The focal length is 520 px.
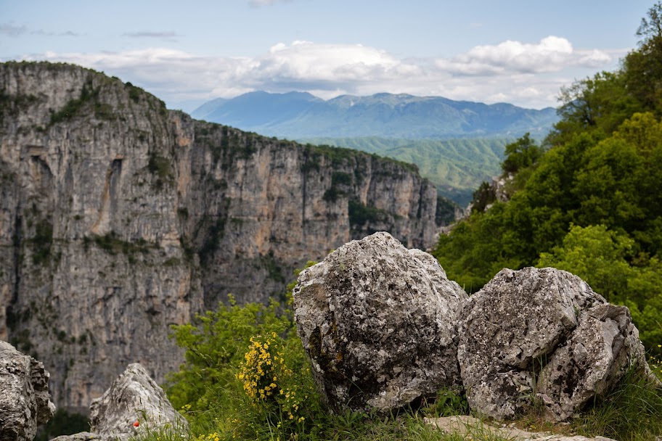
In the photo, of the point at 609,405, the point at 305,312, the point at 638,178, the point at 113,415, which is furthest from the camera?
the point at 638,178

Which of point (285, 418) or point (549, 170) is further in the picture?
point (549, 170)

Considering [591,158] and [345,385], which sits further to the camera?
[591,158]

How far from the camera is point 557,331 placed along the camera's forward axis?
6.67 metres

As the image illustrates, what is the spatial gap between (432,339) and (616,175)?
20671mm

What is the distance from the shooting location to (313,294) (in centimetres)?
761

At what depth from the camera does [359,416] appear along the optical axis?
709 centimetres

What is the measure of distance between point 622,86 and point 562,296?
142 ft

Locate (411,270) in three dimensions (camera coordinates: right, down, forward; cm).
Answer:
(125, 78, 801)

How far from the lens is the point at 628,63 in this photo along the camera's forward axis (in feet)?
131

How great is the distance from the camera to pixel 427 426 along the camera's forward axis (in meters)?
6.40

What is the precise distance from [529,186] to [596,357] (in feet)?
71.0

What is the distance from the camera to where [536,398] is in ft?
21.4

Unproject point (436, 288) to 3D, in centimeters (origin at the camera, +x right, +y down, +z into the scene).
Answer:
(170, 109, 834)

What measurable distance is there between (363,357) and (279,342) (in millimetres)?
2214

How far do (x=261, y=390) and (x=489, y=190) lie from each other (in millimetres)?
45314

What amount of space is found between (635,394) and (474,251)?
2346 cm

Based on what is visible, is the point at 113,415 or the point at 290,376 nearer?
the point at 290,376

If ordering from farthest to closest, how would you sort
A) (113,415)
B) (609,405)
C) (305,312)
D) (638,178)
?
(638,178) → (113,415) → (305,312) → (609,405)

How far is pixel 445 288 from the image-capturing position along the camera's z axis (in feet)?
27.9

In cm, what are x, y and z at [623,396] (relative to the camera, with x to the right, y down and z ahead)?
(367, 221, 650)

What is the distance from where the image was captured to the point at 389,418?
23.5 feet

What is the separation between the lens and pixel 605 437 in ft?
20.0
